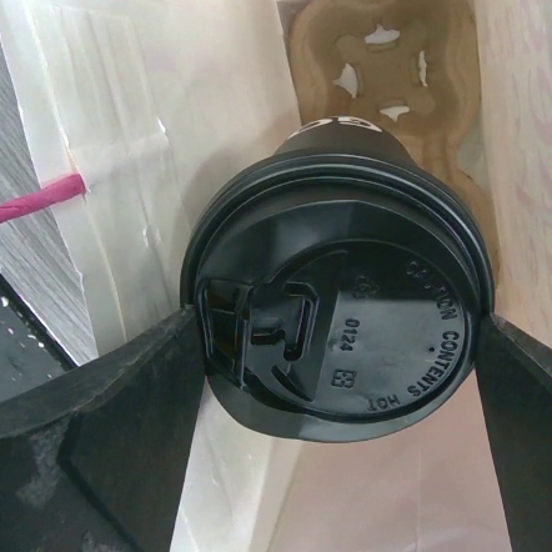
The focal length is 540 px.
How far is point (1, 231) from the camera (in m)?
0.290
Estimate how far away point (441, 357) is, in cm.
14.2
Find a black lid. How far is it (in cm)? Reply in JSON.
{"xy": [337, 289], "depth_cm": 13.4}
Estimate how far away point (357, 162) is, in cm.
13.2
